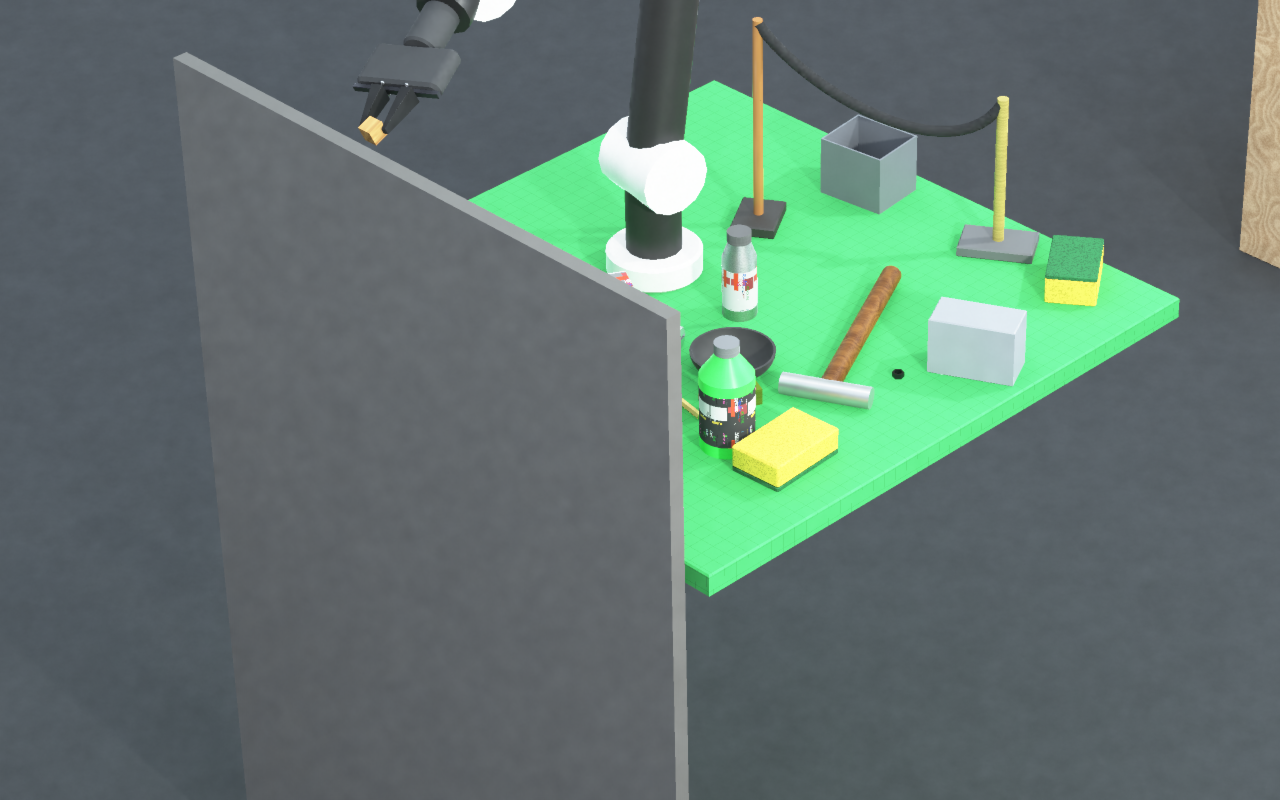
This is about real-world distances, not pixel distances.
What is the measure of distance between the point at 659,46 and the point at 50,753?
4.788 feet

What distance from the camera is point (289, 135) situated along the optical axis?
4.311m

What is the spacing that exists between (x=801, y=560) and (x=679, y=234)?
42.31 inches

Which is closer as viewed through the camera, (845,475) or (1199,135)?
(845,475)

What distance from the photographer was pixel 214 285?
456.6cm

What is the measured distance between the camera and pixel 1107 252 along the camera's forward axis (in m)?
6.350

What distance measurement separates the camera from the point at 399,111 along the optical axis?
435.8 centimetres

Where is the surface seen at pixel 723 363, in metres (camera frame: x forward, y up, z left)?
(4.308, 0.041, -0.095)

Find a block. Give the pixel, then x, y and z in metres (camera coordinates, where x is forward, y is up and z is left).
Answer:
(976, 341), at (4.457, 0.069, -0.395)

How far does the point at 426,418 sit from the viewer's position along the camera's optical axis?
4338mm

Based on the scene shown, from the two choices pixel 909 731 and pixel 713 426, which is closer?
pixel 713 426

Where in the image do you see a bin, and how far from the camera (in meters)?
[868, 164], 4.788 meters

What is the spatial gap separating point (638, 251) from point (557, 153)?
2024 millimetres

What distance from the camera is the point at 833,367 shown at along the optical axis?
447.2cm

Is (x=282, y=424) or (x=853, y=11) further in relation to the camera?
(x=853, y=11)

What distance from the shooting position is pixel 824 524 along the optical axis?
428.8 cm

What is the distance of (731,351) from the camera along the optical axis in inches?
169.34

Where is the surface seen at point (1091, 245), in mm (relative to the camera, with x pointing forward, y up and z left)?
(4663, 190, -555)

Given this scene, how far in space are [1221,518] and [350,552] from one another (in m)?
1.656
